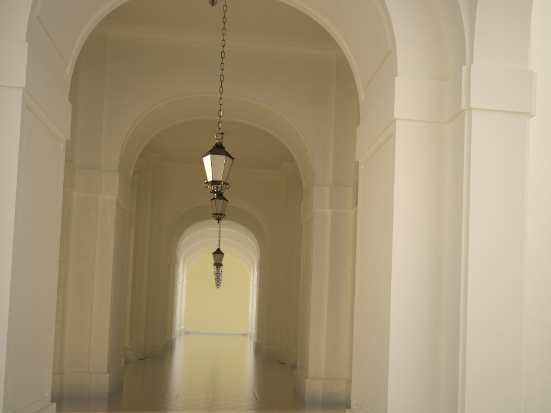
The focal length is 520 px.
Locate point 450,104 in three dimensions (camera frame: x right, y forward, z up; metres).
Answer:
(1.74, 5.41, 0.99)

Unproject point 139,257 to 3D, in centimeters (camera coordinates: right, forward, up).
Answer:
(-434, 1668, -162)

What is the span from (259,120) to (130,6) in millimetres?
3111

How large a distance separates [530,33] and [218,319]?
40.3 m

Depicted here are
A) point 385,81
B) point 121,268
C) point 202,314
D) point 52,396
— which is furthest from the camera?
point 202,314

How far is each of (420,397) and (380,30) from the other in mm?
3884

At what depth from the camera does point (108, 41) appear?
10.1 m

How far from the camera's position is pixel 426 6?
226 inches

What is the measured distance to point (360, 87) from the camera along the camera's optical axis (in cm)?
692

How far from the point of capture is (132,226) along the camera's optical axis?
1608cm

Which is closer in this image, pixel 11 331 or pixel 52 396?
pixel 11 331

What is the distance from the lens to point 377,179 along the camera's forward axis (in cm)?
595

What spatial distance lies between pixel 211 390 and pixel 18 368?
18.6 feet

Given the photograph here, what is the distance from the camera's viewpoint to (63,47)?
20.5ft

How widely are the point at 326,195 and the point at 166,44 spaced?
4.01 metres

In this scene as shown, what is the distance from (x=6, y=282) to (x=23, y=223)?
0.63m

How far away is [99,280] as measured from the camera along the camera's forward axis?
9160mm

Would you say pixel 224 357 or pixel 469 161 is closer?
pixel 469 161

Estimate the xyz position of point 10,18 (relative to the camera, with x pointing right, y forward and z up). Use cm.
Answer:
(-248, 524, 173)

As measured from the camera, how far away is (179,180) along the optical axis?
60.1 feet

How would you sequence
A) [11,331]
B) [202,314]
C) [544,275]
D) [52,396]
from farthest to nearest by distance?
1. [202,314]
2. [52,396]
3. [544,275]
4. [11,331]

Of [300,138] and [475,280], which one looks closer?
[475,280]

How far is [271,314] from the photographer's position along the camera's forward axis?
17724 mm
